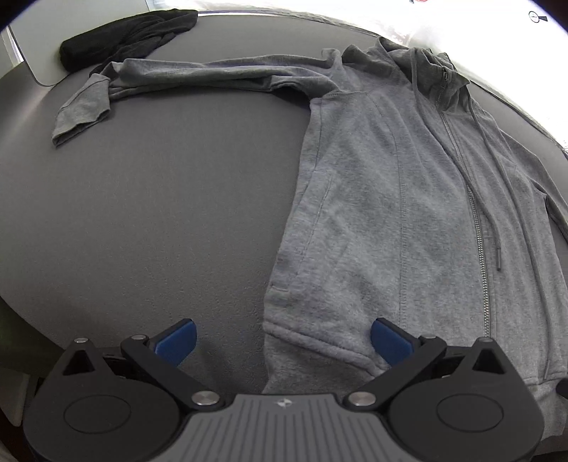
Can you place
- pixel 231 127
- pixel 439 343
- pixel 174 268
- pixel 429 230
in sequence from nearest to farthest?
pixel 439 343 < pixel 174 268 < pixel 429 230 < pixel 231 127

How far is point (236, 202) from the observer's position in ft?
0.657

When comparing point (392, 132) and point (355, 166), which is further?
point (392, 132)

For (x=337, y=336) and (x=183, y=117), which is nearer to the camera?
(x=337, y=336)

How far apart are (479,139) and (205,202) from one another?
1.247 feet

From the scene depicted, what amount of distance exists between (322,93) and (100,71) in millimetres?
401

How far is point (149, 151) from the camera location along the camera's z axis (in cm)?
21.9

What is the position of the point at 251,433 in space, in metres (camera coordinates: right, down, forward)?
(-0.007, 0.038, 0.048)

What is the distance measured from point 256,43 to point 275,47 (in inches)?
1.47

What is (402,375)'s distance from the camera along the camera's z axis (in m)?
0.069

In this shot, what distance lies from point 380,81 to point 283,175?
239 mm

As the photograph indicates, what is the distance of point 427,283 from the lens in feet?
0.580

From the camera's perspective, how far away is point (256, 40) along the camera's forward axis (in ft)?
1.156

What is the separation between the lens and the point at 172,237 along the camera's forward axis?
18.4cm

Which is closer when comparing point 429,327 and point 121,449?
point 121,449

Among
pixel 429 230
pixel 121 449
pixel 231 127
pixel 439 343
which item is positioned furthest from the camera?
pixel 231 127

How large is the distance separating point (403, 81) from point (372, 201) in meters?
0.244

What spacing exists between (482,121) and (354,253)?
0.374 m

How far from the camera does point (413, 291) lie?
0.172 m

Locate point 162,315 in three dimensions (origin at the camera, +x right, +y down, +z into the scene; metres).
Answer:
(-0.081, 0.038, 0.160)

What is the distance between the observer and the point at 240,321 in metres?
0.165

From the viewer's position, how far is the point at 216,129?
0.235 meters

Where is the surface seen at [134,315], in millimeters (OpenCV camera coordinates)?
(-102, 39, 158)
